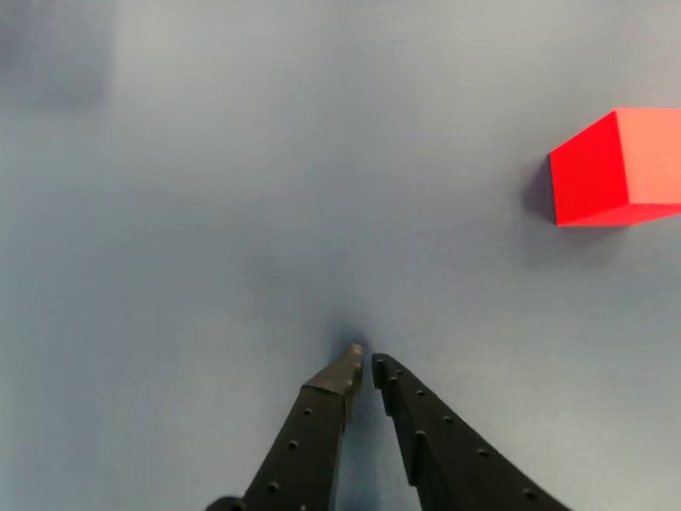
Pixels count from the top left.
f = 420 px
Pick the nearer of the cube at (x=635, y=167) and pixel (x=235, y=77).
the cube at (x=635, y=167)

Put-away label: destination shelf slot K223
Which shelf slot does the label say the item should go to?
Slot K223.

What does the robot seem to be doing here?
It may be getting ready to pick something up, though its gripper isn't holding anything yet.

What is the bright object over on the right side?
It is a plain red block shaped like a cube.

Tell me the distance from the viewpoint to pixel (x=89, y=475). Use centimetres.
14.4 cm

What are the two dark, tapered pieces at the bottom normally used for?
Gripping and picking things up.

